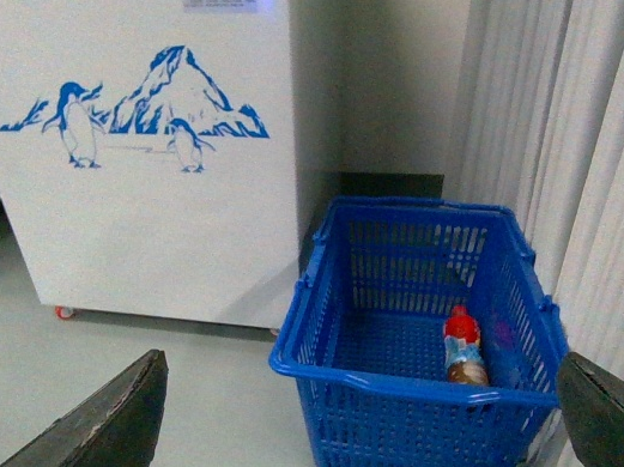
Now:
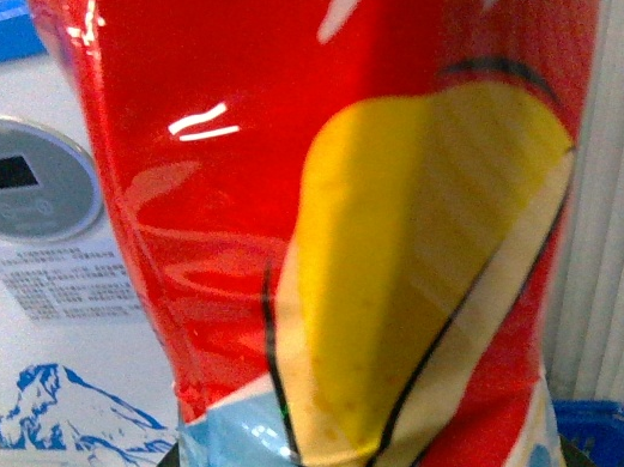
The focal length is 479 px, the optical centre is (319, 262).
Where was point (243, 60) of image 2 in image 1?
out of view
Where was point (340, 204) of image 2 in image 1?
out of view
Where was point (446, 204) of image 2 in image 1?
out of view
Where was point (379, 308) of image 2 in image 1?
out of view
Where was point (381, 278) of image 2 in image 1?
out of view
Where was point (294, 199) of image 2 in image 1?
out of view
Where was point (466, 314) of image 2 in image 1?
out of view
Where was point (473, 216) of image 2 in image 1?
out of view
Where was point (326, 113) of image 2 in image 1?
out of view
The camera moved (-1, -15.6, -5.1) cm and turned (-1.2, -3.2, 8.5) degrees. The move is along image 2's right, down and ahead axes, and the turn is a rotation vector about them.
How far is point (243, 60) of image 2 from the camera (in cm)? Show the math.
Same point in image 1: out of view, so can't triangulate
Estimated depth ≈ 5.8 cm
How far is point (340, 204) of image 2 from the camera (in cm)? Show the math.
Same point in image 1: out of view, so can't triangulate
Estimated depth ≈ 5.9 cm
